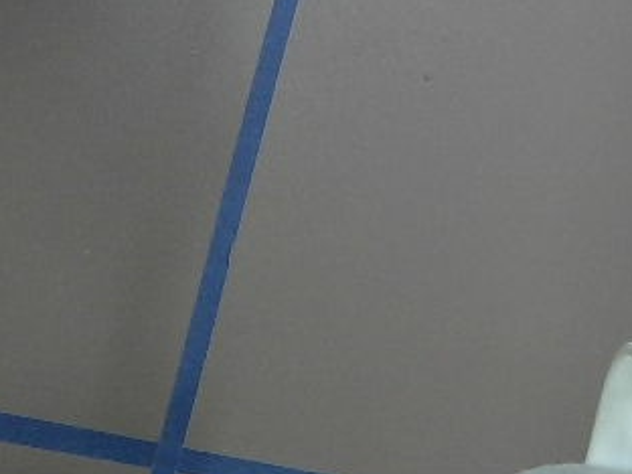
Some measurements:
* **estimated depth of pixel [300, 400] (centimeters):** 40
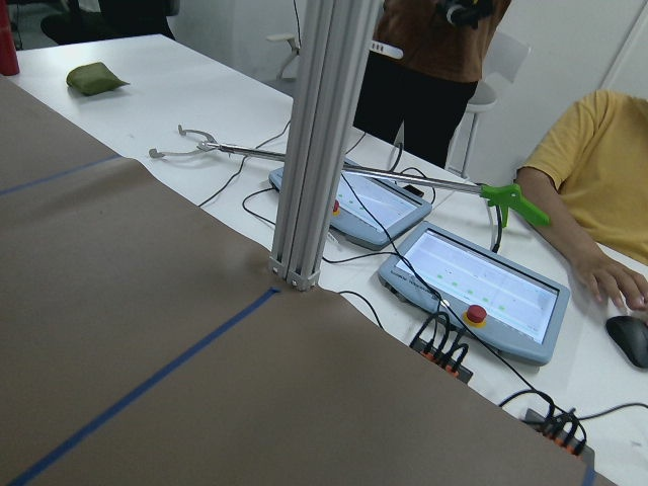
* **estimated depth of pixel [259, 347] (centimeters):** 54
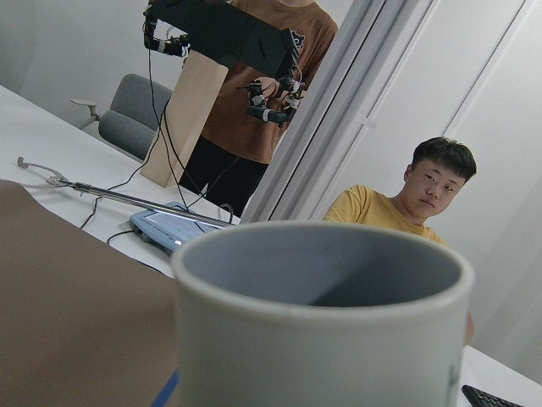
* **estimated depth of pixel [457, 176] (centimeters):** 125
